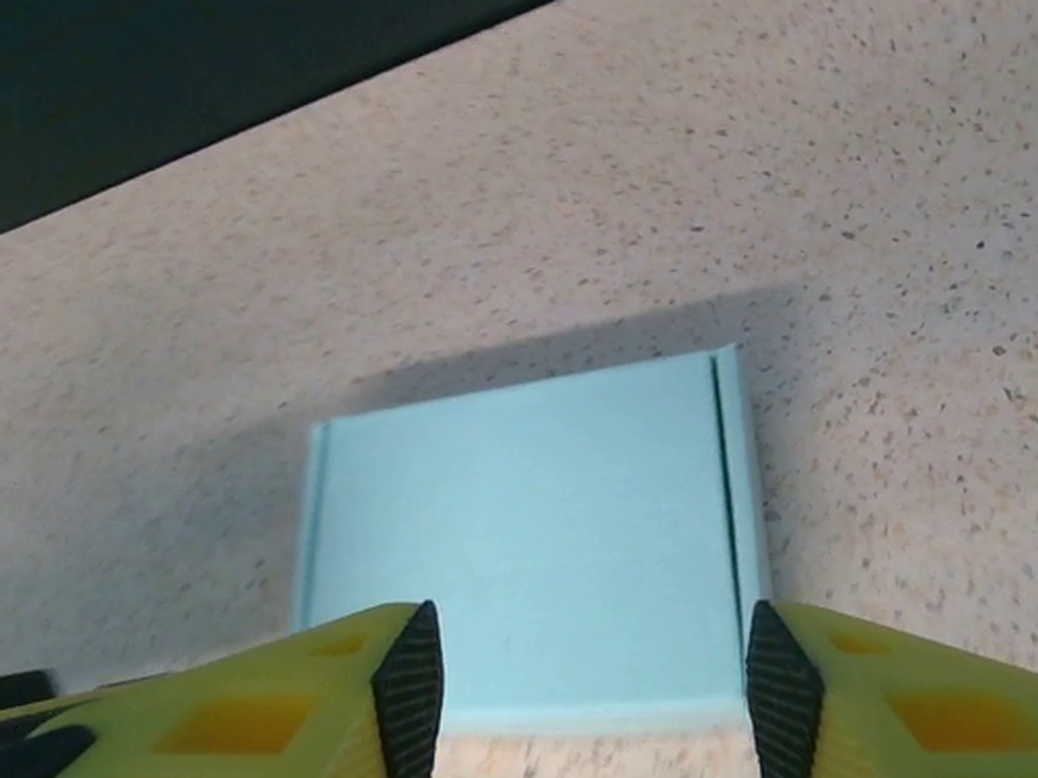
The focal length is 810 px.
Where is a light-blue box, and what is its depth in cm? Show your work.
Pixel: (571, 515)
Opposite edges: (506, 388), (549, 733)
Size in pixels = sqrt((549 - 506)^2 + (733 - 388)^2) = 348 px
Real size: about 10.5 cm
Depth = focal length * real size / size in pixels = 810 * 10.5 / 348 = 24.4 cm
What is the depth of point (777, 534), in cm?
26.0
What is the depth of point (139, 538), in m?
0.358
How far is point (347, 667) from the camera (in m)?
0.072
